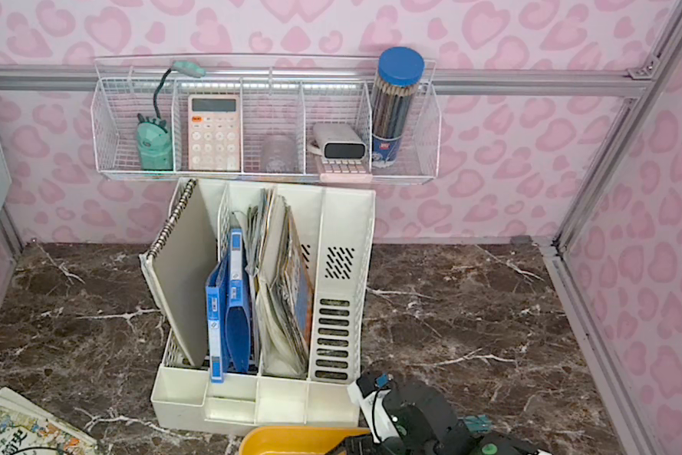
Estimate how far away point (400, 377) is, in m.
1.024
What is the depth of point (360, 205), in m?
0.949
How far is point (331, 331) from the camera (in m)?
1.092
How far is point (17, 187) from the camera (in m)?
1.158
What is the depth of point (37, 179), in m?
1.151
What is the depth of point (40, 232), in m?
1.249
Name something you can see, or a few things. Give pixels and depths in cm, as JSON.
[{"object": "white digital clock", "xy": [337, 145], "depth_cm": 88.6}, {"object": "pink white calculator", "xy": [213, 130], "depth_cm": 96.8}, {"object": "clear glass jar", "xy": [278, 153], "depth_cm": 97.2}, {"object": "grey spiral notebook", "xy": [177, 258], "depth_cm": 83.0}, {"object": "green desk lamp", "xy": [154, 140], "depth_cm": 92.4}]
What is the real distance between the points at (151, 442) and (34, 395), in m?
0.233
